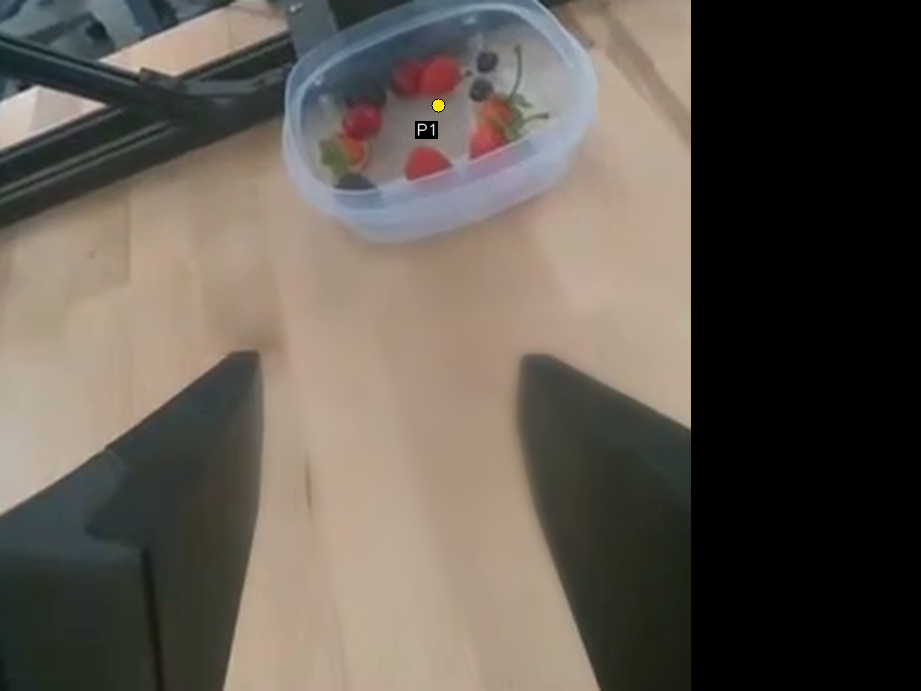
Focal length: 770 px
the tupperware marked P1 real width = 180 millimetres
